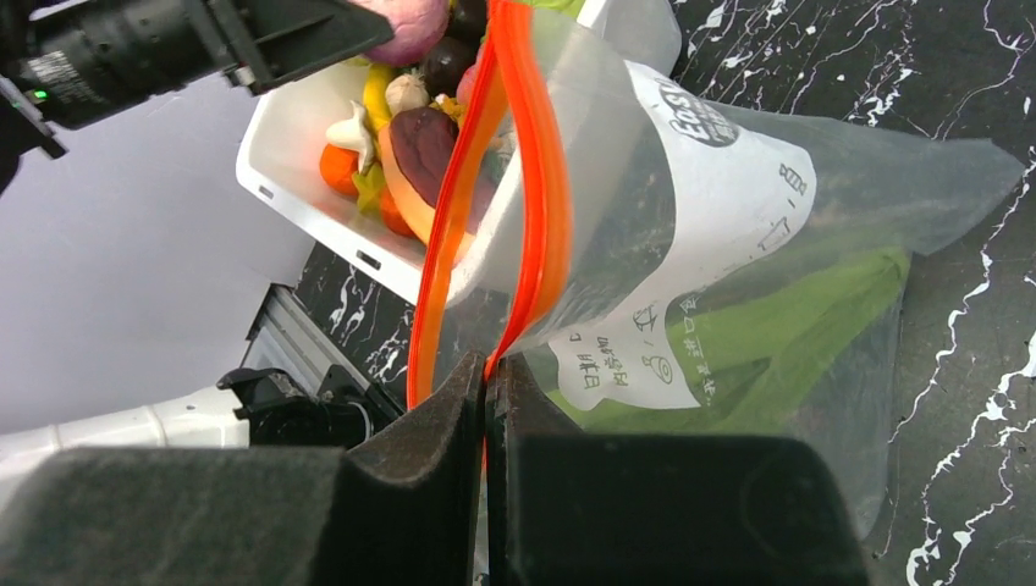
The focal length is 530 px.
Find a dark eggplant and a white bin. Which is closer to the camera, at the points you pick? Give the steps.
Dark eggplant: pixel (451, 55), depth ≈ 52.8 cm
White bin: pixel (299, 109), depth ≈ 60.6 cm
Depths: 52.8 < 60.6
Closer: dark eggplant
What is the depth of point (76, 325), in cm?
62.4
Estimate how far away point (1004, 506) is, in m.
0.271
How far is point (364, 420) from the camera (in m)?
0.556
